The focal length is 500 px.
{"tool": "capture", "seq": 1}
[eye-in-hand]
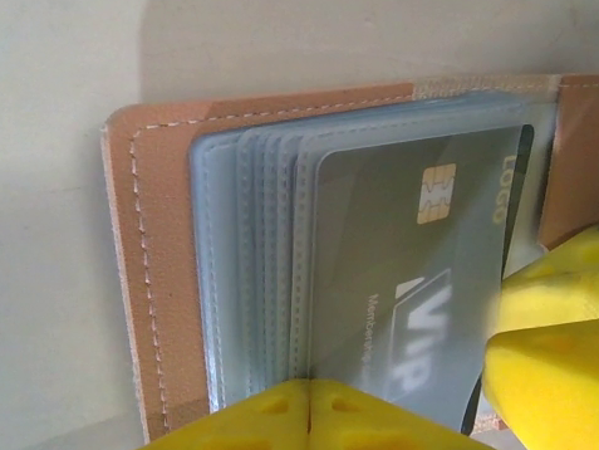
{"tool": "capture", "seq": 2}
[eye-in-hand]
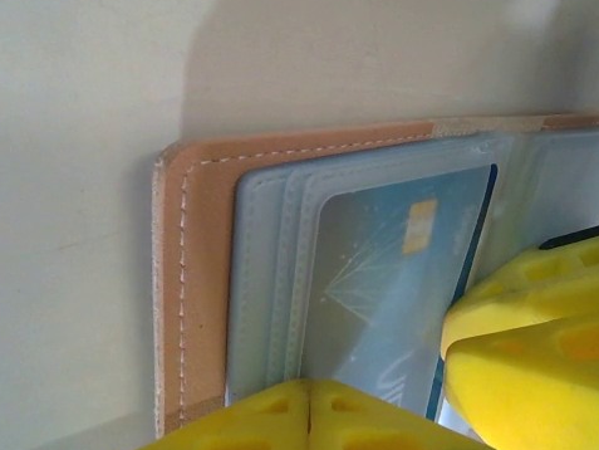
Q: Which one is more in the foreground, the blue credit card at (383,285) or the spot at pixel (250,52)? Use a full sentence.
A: Of the blue credit card at (383,285) and the spot at pixel (250,52), the lower depth value goes to the spot at pixel (250,52).
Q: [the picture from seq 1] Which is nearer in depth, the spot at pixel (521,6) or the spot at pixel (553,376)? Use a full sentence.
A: Comparing the spot at pixel (521,6) with the spot at pixel (553,376), the nearer to the camera is the spot at pixel (553,376).
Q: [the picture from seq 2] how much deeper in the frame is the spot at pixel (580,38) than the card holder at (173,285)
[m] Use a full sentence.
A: Along the depth axis, the spot at pixel (580,38) lies beyond the card holder at (173,285) by 0.053 m.
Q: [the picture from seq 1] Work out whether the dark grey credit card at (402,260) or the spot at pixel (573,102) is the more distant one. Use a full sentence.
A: Of the dark grey credit card at (402,260) and the spot at pixel (573,102), the one farther from the camera is the spot at pixel (573,102).
